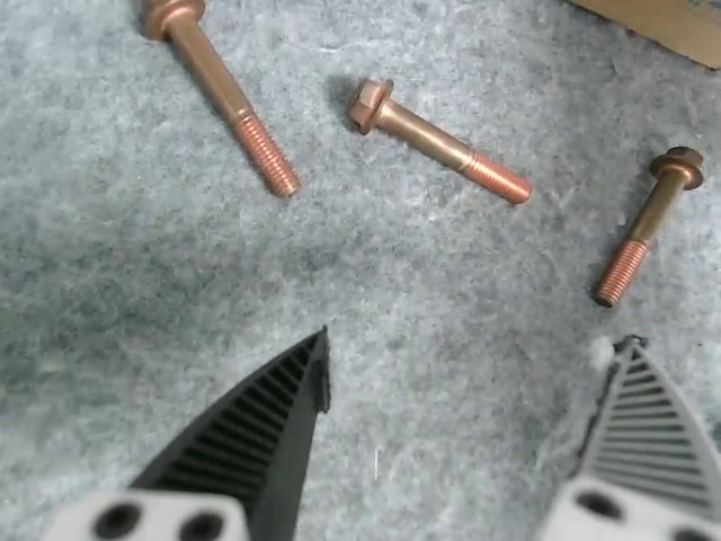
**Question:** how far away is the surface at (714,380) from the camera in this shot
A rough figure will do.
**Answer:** 21 centimeters

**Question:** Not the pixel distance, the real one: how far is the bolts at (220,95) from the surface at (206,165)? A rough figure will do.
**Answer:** 2 centimeters

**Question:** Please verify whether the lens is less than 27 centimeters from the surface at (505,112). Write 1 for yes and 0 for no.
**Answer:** 1

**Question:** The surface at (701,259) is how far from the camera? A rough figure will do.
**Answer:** 22 centimeters

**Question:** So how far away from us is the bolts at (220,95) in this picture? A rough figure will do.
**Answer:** 16 centimeters

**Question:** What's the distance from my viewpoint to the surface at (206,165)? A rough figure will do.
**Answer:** 16 centimeters

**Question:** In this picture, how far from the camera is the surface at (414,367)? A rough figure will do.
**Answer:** 17 centimeters

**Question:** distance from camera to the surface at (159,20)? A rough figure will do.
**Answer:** 16 centimeters

